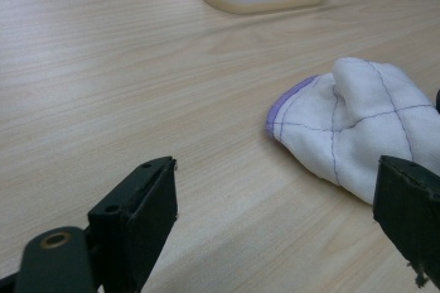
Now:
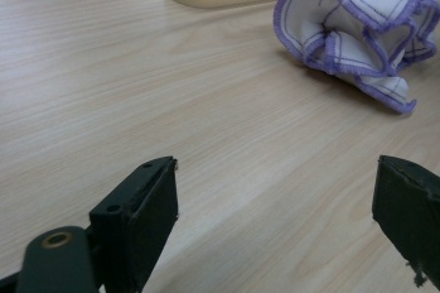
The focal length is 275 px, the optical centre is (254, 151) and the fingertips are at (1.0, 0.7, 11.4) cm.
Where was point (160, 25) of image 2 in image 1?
[199, 29]
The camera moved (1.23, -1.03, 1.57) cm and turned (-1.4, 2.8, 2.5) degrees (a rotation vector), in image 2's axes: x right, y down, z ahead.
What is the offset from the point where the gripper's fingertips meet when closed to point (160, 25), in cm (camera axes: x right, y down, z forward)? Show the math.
In image 1: (199, 29)
Lens distortion: small
With the camera's turn undone = (199, 29) rotated by (1.4, -2.8, -2.5) degrees = (179, 22)
Parallax in x = 179 - 160 = 19 px
Pixels from centre = 179 - 254 = -75 px
Depth = (focal length × move right - pixels from centre × move ahead) / parallax = (275 × 1.23 - (-75) × 1.57) / 19 = (338.25 - (-117.75)) / 19 = 456 / 19 = 24.0 cm
Right of the camera = (x - centre x) × depth / focal length = (160 - 254) × 24.0 / 275 = -8.2 cm
Down from the camera = (y - centre y) × depth / focal length = (25 - 151) × 24.0 / 275 = -11.0 cm
From the fingertips = (right, down, depth) - fingertips = (-8.2, -11.0, 24.0) - (1.0, 0.7, 11.4) = (-9.2, -11.7, 12.6) cm
Would closing now pinch that exact spot? no
